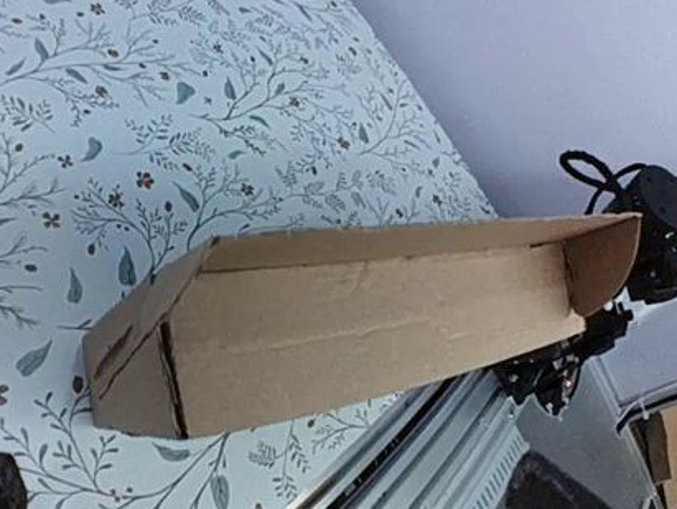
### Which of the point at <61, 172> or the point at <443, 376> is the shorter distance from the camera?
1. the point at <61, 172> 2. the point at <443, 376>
2. the point at <443, 376>

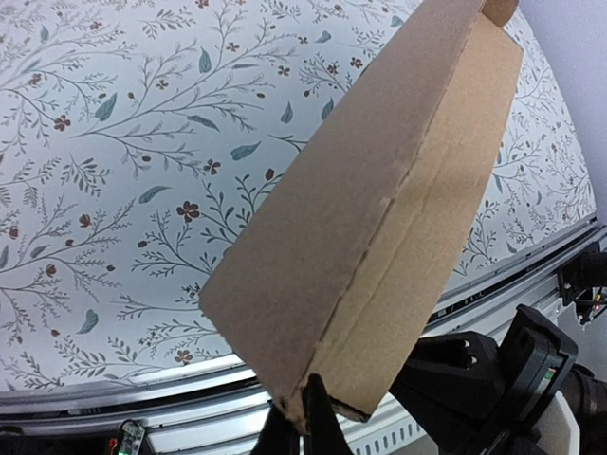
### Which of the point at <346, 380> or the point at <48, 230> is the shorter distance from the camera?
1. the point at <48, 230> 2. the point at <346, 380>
2. the point at <346, 380>

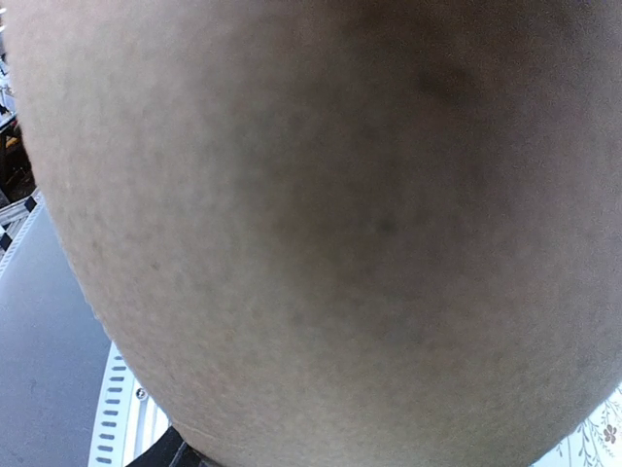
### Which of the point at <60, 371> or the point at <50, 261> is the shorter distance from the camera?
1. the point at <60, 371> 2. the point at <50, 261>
1. the point at <60, 371>

